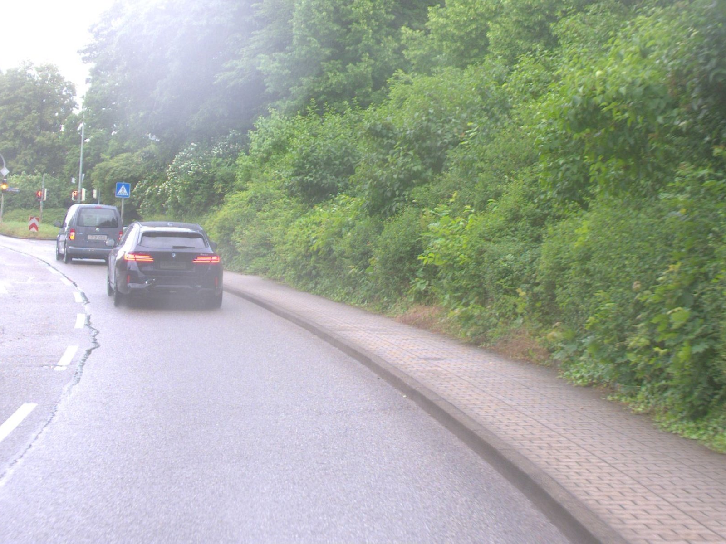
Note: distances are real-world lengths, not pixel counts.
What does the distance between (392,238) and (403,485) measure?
16473 millimetres

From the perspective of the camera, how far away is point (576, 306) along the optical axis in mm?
16004

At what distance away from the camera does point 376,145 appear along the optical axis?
28.6 metres

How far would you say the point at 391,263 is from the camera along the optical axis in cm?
2632

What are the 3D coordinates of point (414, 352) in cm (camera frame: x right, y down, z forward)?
(60, 93, 1799)

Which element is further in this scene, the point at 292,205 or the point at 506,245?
the point at 292,205

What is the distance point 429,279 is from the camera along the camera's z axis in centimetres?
2497

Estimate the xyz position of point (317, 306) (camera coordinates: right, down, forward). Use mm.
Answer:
(-785, 588, 26726)

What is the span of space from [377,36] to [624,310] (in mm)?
36346

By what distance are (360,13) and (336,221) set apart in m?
20.4

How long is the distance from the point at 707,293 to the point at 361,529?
446 cm

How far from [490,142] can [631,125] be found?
911 cm

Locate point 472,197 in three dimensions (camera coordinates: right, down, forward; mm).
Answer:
(1711, -1157, 24327)

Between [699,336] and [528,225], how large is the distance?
9079 millimetres

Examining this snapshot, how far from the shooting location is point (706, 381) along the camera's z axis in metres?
11.5

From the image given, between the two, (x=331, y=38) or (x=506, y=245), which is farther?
(x=331, y=38)

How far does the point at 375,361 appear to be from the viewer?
1759 cm

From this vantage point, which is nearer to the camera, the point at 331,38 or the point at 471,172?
the point at 471,172

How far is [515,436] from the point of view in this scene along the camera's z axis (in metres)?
11.2

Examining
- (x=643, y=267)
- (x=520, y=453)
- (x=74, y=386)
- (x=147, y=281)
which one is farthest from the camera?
(x=147, y=281)

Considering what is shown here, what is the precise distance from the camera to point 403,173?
1064 inches

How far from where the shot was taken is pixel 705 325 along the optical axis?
1148 cm

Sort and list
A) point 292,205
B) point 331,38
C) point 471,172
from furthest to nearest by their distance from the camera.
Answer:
point 331,38
point 292,205
point 471,172
